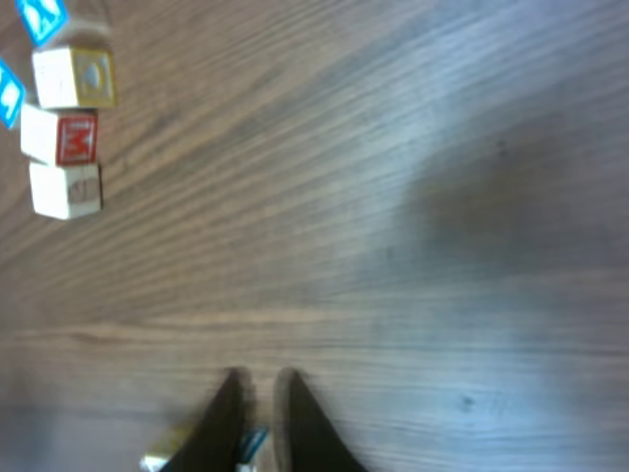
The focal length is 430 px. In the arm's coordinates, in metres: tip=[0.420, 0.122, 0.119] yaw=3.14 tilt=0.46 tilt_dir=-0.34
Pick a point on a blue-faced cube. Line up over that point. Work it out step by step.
Blue-faced cube: at (5, 92)
Where the gripper would land: (375, 242)
Offset right in the picture: about -0.216 m
Offset up in the picture: about 0.071 m
Picture right, in the arm's axes = (cos(yaw), sin(yaw)) = (cos(3.14), sin(3.14)) = (-1.000, 0.002)
Picture up, in the arm's axes = (-sin(yaw), cos(yaw)) = (-0.002, -1.000)
Move = offset right * picture right + offset up * picture up = -0.216 * (-1.000, 0.002) + 0.071 * (-0.002, -1.000) = (0.216, -0.071) m
New position = tip + move = (0.420, 0.122) + (0.216, -0.071) = (0.636, 0.051) m
Length of the move = sqrt(0.216^2 + (-0.071)^2) = 0.227 m
Lined up to begin with (within 0.02 m)? 0.227 >= 0.02, so no
